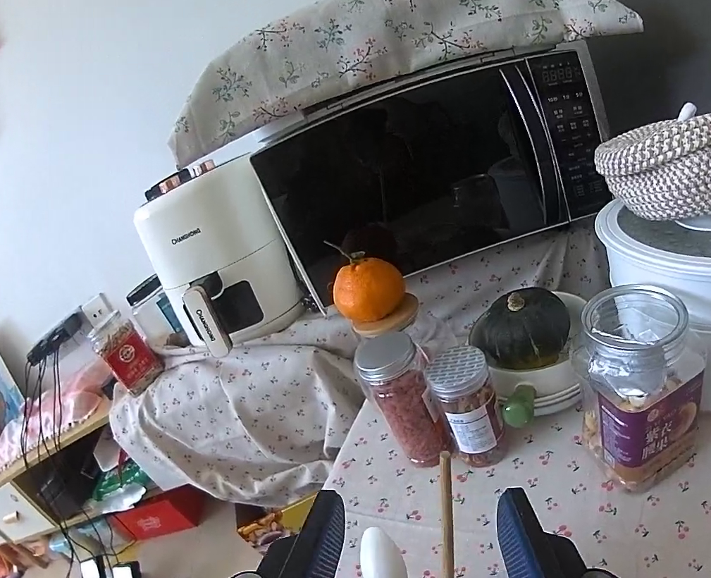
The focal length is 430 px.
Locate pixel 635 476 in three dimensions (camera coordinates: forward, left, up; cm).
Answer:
(28.3, -23.4, -14.9)

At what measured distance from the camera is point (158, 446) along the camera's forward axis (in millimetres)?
704

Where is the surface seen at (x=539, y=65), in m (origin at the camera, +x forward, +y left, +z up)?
(0.469, -0.214, 0.300)

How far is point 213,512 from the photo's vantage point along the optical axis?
3.206 ft

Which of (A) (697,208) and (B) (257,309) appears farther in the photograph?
(B) (257,309)

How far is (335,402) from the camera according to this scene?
2.151ft

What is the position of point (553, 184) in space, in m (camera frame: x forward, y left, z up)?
(0.527, -0.254, 0.151)

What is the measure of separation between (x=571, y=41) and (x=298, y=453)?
0.759m

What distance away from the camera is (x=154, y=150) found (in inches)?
33.22

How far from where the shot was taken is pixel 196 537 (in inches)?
36.14

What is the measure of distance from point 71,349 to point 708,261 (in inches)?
49.83

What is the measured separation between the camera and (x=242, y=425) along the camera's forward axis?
2.223 feet

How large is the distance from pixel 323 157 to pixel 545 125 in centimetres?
28.0

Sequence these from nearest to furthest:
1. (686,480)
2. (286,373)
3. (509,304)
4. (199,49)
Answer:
(686,480) → (509,304) → (286,373) → (199,49)

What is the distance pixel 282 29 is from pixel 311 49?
47 millimetres

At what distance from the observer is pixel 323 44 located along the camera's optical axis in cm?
46.1

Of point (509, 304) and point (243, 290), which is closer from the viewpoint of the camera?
point (509, 304)

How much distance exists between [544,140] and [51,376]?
1.157 m

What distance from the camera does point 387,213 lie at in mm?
565

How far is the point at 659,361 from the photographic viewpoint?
24.7cm

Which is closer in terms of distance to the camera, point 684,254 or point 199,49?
point 684,254

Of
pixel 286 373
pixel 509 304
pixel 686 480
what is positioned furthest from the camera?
pixel 286 373

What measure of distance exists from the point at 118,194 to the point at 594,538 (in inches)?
41.48
